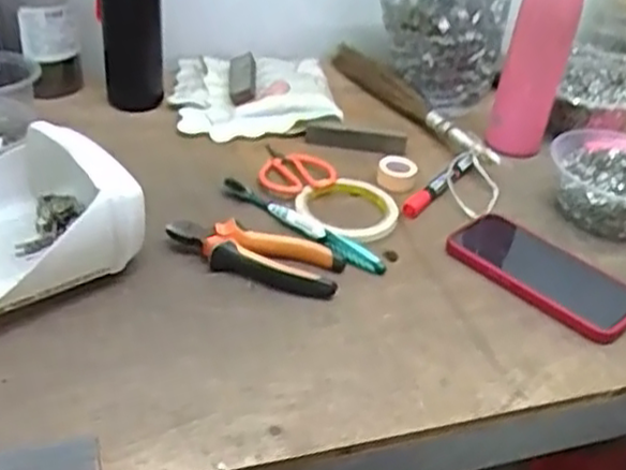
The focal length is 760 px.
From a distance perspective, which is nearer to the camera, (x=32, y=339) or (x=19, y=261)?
(x=32, y=339)

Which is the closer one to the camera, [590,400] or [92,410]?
[92,410]

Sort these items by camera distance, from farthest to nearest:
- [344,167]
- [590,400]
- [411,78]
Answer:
[411,78]
[344,167]
[590,400]

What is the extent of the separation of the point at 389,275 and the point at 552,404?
6.73 inches

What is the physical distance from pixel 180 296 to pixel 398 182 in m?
0.269

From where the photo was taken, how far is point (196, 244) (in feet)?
2.077

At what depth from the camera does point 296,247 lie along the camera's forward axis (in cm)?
64.4

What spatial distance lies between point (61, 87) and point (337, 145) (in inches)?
12.76

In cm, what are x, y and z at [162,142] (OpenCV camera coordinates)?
(-16.4, -10.1, 82.4)

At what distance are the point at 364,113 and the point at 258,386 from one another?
462 mm

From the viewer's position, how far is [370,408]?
0.525 meters

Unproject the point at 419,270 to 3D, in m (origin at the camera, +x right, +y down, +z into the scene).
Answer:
(0.093, 0.031, 0.659)

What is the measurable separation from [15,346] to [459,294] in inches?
13.79

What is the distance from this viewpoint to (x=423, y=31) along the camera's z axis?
2.837 feet

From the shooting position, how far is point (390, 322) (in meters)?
0.606

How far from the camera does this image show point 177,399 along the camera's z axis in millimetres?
514

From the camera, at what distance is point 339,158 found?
0.823 meters

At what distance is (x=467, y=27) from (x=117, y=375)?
55.5 cm

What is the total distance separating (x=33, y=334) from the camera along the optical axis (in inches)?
21.66

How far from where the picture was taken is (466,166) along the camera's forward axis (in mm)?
789

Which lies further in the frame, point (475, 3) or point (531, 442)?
point (475, 3)

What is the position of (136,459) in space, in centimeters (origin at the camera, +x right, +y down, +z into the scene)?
(-11.1, 14.2, 47.7)

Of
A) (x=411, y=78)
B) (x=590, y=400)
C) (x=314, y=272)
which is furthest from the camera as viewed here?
(x=411, y=78)
